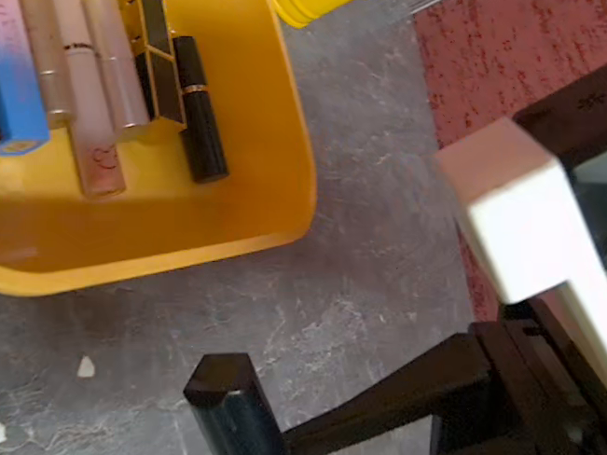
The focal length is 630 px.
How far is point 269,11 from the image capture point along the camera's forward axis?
351mm

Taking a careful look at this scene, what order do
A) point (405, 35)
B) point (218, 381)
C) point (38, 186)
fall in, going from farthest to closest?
point (405, 35) → point (38, 186) → point (218, 381)

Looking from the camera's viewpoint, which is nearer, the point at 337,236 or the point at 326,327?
the point at 326,327

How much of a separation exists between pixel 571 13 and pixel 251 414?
827mm

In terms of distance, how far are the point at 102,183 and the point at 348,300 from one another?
0.271 metres

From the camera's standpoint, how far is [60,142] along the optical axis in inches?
10.74

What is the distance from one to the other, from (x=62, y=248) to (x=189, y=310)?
9.0 centimetres

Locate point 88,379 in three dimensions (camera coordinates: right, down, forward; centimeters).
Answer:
(-9.4, 6.1, 26.2)

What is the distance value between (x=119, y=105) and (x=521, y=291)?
209 millimetres

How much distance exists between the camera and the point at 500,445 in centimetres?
17.2

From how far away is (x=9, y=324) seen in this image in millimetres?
234

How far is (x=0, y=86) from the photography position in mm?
228

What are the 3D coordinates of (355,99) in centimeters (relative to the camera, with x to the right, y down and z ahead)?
(4.6, -11.8, 62.6)

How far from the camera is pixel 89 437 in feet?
0.836

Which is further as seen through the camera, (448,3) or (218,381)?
(448,3)

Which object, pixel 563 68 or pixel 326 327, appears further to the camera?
pixel 563 68

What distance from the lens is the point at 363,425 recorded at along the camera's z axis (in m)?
0.198

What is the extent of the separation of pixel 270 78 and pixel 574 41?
2.041 ft

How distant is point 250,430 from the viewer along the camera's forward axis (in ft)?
0.555

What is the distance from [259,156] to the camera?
35.5 centimetres

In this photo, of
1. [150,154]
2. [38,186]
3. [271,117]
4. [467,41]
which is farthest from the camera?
[467,41]

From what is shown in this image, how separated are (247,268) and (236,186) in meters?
0.056

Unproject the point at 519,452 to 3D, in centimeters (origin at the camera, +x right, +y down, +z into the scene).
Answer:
(5.4, 5.3, 16.9)
